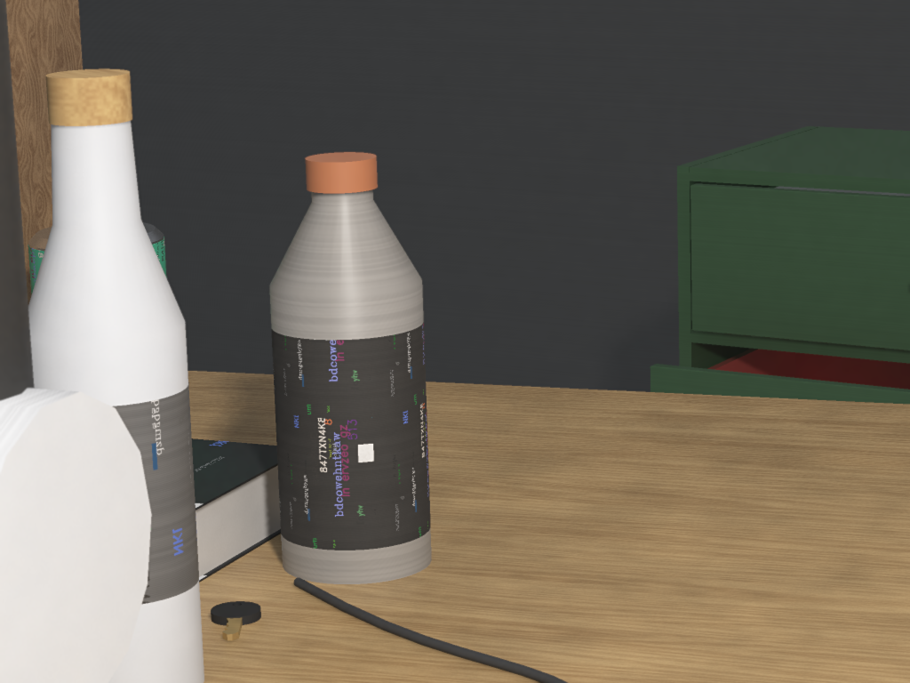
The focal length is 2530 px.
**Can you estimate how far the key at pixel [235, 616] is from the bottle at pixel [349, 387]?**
107 millimeters.

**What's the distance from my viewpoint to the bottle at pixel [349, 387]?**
1052 millimeters.

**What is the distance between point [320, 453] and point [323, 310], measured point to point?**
61 millimeters.

